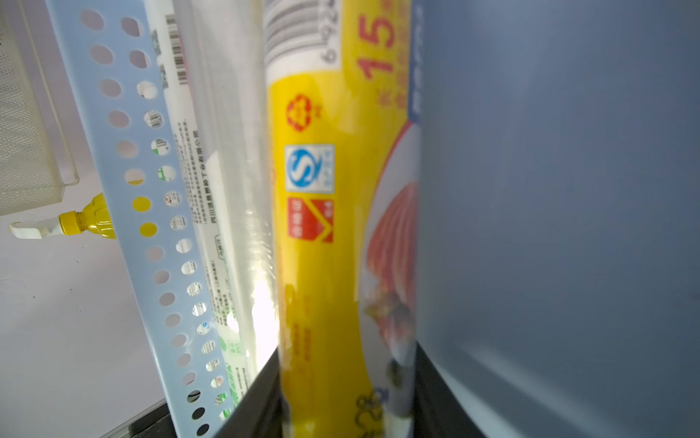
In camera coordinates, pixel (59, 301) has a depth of 44.5 cm.
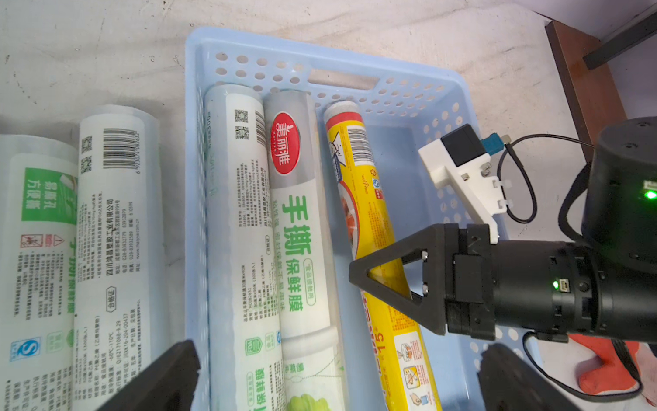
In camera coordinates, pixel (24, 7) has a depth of 24.5 cm.
